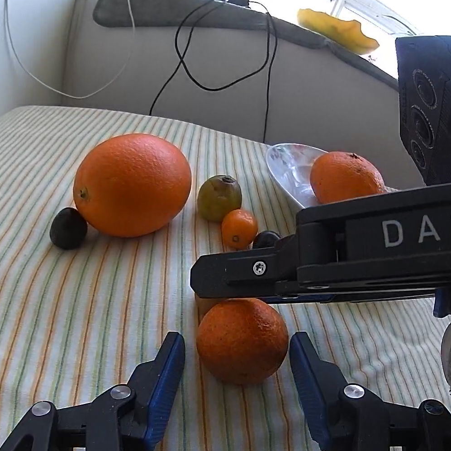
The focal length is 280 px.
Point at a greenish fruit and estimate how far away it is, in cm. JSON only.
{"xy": [219, 196], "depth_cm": 18.5}
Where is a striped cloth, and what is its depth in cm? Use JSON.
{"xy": [55, 326], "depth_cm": 11.1}
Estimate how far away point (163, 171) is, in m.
0.145
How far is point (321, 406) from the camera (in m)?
0.074
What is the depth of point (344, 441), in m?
0.063
